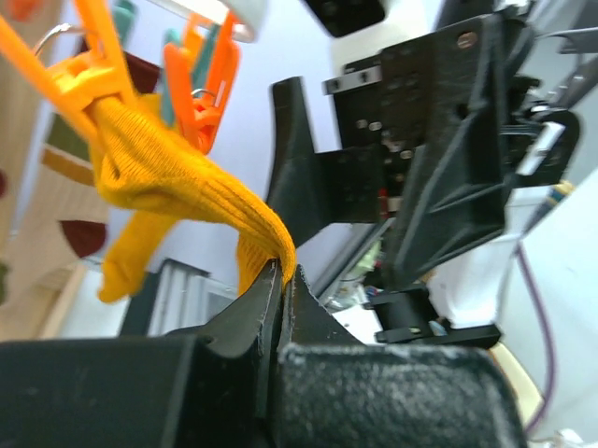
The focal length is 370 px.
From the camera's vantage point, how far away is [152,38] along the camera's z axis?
18.92 inches

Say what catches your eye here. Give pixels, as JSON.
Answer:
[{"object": "orange clip", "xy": [89, 84]}]

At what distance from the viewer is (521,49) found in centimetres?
22.2

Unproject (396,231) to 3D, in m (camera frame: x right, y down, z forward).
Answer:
(0.040, 0.001, 0.149)

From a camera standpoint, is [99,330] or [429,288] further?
[99,330]

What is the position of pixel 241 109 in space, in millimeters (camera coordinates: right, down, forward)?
(-85, -181, 559)

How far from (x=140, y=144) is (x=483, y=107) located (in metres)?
0.144

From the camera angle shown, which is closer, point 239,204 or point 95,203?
point 239,204

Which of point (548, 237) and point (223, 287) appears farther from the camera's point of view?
point (548, 237)

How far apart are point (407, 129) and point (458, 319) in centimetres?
27.0

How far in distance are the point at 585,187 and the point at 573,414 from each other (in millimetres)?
1222

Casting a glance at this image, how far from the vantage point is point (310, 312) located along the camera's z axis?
92mm

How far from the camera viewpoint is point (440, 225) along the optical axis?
0.162 metres

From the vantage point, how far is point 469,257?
0.358 metres

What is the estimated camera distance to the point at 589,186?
2.055 m

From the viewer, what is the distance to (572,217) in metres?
2.078

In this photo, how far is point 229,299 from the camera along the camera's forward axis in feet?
2.361

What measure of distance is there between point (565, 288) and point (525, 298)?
214 mm
